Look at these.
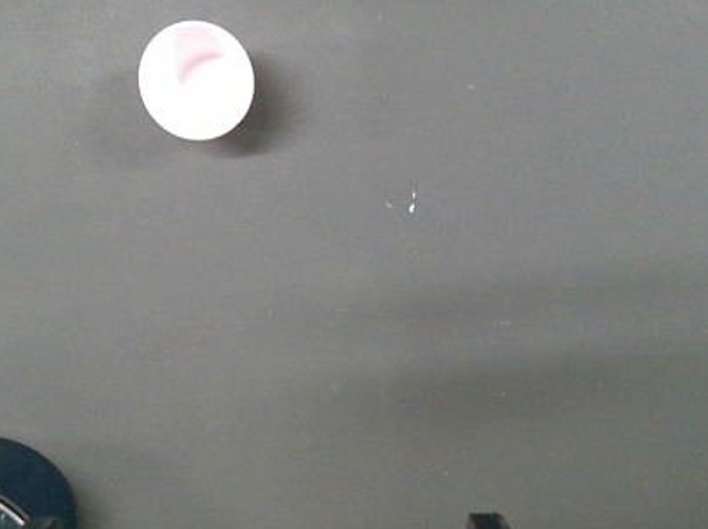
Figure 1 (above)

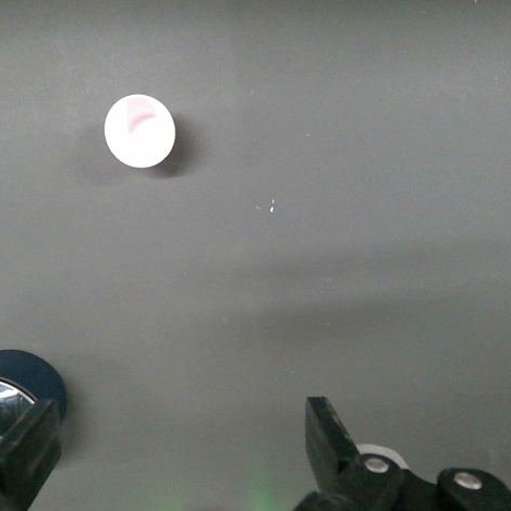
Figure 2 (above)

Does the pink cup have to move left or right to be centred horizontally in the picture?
Right
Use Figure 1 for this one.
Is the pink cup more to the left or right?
Left
